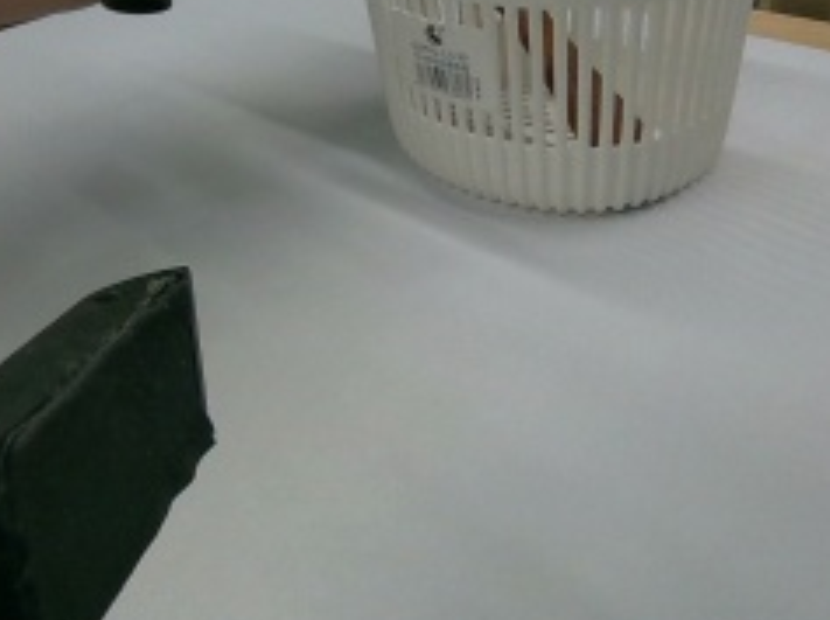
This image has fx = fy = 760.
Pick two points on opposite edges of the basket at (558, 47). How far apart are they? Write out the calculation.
Real size ≈ 14.1 cm
Opposite edges: (382, 78), (752, 2)
Apparent size = √((752 − 382)² + (78 − 2)²) = 378 px
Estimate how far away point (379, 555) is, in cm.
18.2
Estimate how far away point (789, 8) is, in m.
1.527
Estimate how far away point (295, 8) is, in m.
0.516
